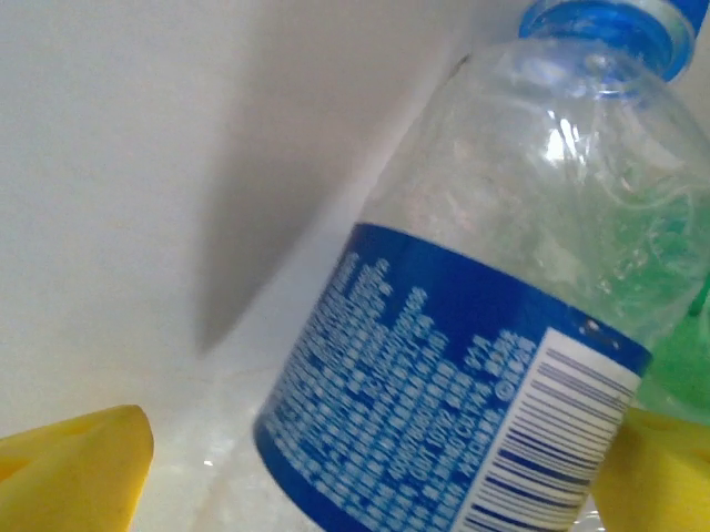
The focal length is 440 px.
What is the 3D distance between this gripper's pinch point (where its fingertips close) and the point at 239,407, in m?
0.031

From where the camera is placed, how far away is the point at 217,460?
105 millimetres

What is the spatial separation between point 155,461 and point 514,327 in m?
0.088

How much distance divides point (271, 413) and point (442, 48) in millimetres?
89

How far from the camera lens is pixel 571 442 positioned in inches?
2.62

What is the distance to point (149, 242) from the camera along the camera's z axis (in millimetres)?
94

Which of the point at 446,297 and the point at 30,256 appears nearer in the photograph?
the point at 446,297

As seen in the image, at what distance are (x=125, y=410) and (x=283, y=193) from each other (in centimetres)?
5.6

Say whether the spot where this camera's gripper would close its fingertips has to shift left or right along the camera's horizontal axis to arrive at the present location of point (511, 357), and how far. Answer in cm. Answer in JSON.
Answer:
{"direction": "right", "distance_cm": 2.1}

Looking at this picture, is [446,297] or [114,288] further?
[114,288]

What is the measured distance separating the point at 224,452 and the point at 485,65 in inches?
4.22

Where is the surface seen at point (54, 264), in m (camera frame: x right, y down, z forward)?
(-0.063, 0.000, 0.091)

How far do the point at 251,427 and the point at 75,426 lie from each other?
0.122ft

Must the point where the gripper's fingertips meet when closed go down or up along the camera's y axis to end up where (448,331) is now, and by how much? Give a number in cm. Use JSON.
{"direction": "up", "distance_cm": 2.5}

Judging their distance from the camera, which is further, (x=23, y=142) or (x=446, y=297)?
(x=23, y=142)

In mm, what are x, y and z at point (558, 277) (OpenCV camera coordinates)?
(32, 2, 69)

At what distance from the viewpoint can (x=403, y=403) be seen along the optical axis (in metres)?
0.066

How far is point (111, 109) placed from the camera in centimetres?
8.9

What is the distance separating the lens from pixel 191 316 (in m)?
0.099

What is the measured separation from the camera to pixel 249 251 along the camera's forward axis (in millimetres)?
99

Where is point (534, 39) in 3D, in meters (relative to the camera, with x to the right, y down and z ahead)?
(0.039, -0.050, 0.095)

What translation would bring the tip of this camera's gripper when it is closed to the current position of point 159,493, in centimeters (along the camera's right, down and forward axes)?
(-4.8, 1.9, 0.9)

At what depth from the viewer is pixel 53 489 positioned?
6.7 centimetres

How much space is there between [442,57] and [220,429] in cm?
10.3

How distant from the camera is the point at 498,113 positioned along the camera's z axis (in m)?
0.083
